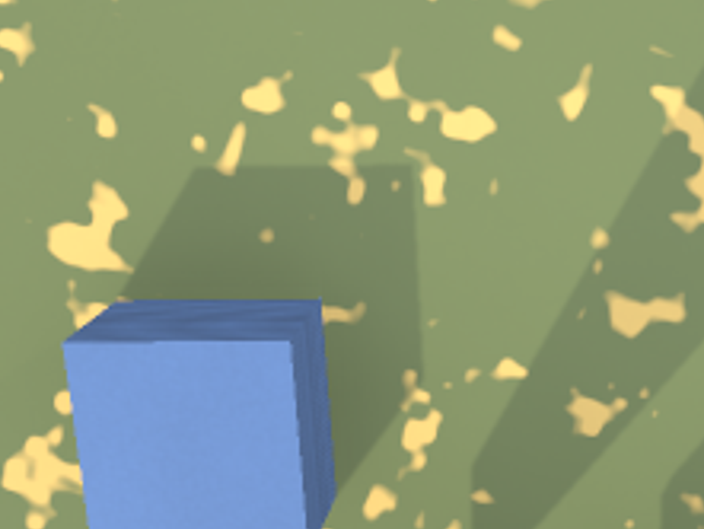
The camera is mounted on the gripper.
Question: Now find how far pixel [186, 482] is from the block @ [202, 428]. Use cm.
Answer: 0.6 centimetres

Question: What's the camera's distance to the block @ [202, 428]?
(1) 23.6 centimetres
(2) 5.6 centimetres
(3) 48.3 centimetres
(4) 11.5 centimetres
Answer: (4) 11.5 centimetres

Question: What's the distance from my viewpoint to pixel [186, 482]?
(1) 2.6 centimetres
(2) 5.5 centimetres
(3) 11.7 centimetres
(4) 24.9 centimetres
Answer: (3) 11.7 centimetres

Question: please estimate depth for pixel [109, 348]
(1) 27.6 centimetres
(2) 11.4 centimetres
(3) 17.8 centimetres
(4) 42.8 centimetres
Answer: (2) 11.4 centimetres

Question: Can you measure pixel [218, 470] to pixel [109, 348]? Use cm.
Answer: 1.6 centimetres

